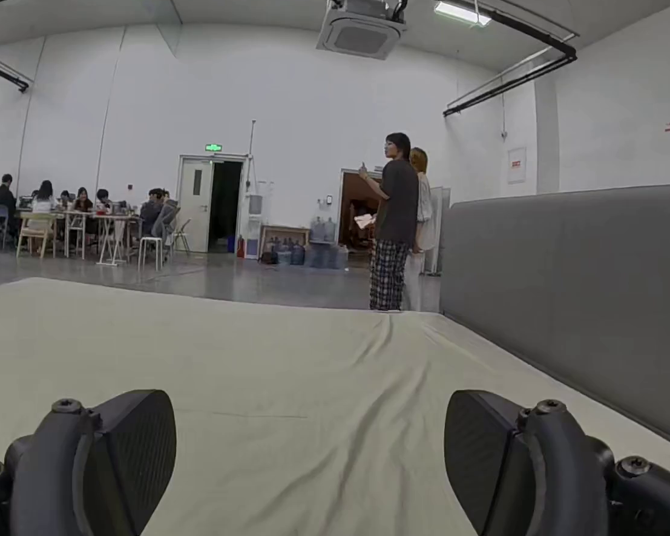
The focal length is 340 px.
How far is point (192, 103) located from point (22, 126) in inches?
181.27

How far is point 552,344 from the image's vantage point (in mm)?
830

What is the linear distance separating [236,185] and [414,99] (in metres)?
4.596

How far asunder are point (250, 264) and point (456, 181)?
16.778 ft

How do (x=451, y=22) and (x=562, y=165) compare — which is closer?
(x=451, y=22)

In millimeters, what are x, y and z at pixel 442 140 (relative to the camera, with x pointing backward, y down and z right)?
(-7570, -2982, 2591)

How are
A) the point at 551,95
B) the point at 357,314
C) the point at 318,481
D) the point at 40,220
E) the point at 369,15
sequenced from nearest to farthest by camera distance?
the point at 318,481, the point at 357,314, the point at 369,15, the point at 40,220, the point at 551,95

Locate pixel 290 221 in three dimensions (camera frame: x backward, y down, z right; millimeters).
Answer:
(-7148, -965, -940)

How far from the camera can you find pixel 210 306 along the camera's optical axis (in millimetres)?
1288

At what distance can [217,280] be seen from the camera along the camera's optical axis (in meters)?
4.609

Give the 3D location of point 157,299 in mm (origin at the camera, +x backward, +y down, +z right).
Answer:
(-1282, 140, -724)

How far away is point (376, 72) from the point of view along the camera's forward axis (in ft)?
23.092

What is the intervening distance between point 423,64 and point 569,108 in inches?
145.18

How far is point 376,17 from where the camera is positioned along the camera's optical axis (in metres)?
3.342

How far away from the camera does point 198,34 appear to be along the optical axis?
611.4cm

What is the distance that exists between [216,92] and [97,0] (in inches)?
141.30

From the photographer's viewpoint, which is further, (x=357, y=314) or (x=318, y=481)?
(x=357, y=314)

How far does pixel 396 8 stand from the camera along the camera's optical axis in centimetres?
327.9

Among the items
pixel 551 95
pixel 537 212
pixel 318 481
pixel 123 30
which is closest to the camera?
pixel 318 481

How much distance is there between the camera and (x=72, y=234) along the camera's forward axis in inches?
185.04

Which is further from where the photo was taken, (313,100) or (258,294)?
(313,100)

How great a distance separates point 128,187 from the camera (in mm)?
6376

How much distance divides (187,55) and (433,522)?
838.0cm
